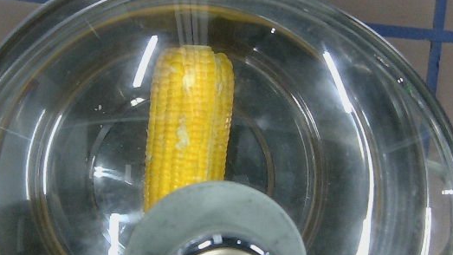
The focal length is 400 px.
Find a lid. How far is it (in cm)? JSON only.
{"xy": [41, 160], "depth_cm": 24.2}
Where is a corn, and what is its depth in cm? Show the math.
Position in the image: (192, 84)
Endpoints: (148, 126), (228, 133)
Span in the image = √((228 - 148)² + (133 - 126)²) = 80 px
True span ≈ 4.9 cm
Depth = focal length · true span / span in the image = 400 · 4.9 / 80 = 24.5 cm
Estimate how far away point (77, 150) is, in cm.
26.3
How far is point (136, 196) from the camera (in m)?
0.29
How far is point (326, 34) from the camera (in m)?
0.20
